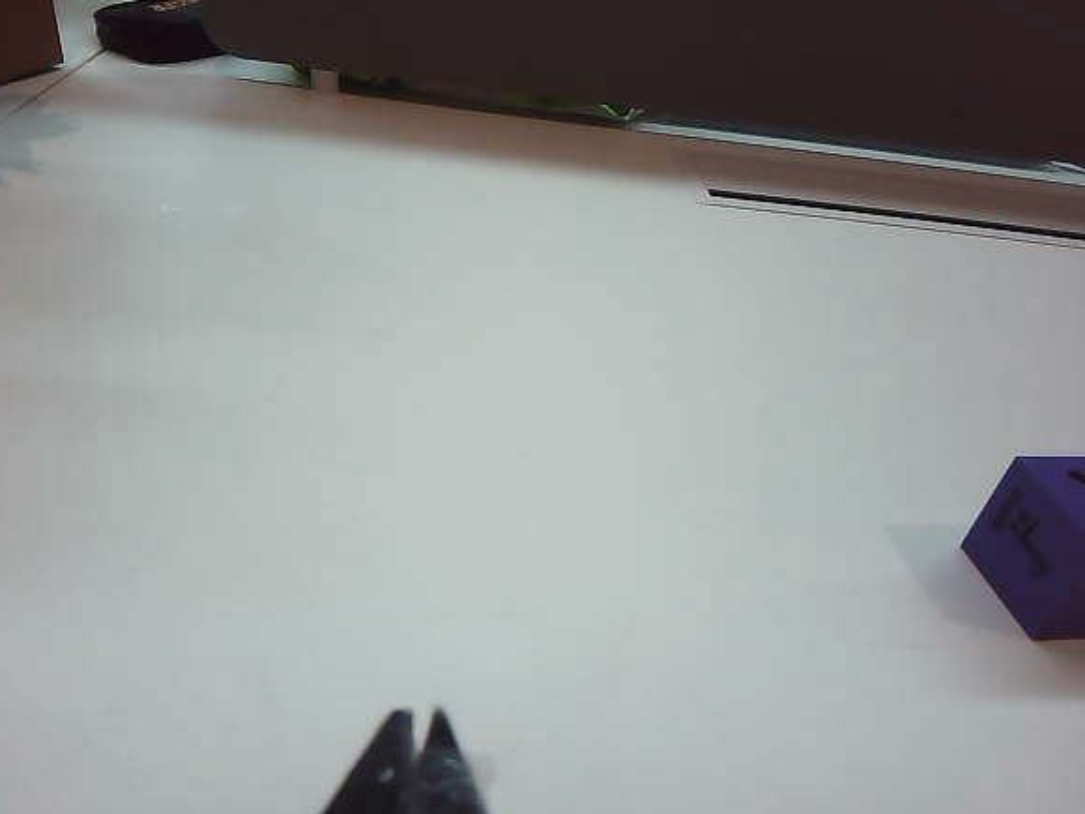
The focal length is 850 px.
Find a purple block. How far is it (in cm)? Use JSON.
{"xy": [1035, 547], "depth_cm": 32.6}
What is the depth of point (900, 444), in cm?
42.3
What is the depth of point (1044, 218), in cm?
71.6
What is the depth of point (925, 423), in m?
0.44
